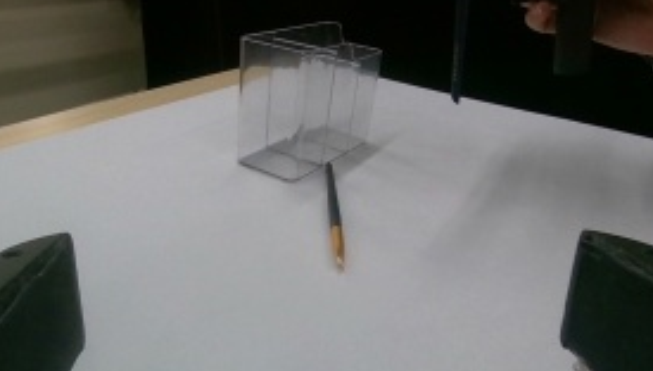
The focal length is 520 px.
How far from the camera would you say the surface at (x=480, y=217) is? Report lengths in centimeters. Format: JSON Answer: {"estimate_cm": 38.7}
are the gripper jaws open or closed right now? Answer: open
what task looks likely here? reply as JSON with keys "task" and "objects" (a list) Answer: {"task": "picking up the thin pencil-like stick, maybe to put it in the clear container", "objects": ["pencil-like stick", "clear plastic container"]}
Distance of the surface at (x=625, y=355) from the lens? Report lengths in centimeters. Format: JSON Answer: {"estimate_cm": 7.3}
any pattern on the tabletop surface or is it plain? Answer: plain white, no pattern
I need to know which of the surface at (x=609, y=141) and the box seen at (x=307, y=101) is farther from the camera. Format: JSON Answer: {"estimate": "surface at (x=609, y=141)"}
